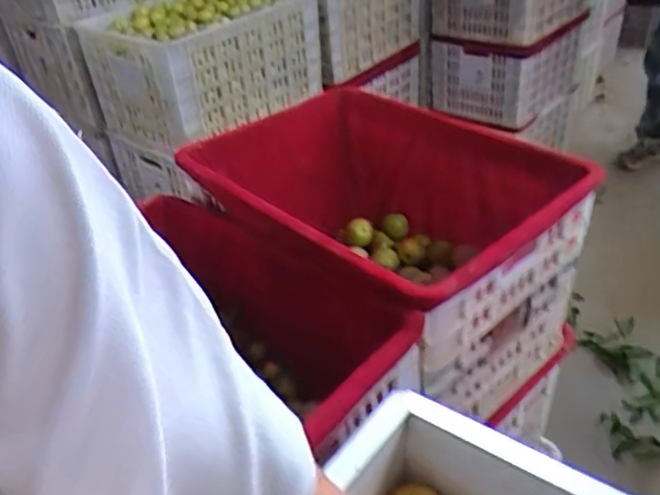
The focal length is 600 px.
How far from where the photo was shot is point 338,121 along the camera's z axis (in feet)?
2.981

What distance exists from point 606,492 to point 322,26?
133.9cm

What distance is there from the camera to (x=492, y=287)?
0.629m

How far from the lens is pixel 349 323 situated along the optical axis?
61.1cm

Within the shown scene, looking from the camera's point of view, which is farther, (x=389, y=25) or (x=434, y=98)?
(x=434, y=98)

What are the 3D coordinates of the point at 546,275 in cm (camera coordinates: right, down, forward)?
(26.1, 3.4, 72.2)

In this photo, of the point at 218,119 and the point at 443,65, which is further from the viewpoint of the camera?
the point at 443,65

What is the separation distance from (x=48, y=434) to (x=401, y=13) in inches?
68.87

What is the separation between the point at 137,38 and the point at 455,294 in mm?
1096

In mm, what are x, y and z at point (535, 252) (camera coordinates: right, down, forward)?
(229, 5, 667)

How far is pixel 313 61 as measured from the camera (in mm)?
1505

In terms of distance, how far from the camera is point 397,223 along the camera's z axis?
982mm

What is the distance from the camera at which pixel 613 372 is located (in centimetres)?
151.3

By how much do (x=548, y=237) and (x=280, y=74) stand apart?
38.21 inches

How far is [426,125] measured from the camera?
809 mm

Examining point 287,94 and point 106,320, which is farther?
point 287,94

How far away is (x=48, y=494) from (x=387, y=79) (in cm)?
177.6

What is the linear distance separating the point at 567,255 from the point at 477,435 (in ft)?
1.218

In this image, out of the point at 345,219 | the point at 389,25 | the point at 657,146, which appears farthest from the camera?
the point at 657,146

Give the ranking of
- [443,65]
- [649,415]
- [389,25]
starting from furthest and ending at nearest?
[443,65] → [389,25] → [649,415]

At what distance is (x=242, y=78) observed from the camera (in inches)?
55.42

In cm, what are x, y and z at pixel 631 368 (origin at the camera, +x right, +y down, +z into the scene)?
(76.7, 30.8, 151.8)

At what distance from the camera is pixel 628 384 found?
57.83 inches
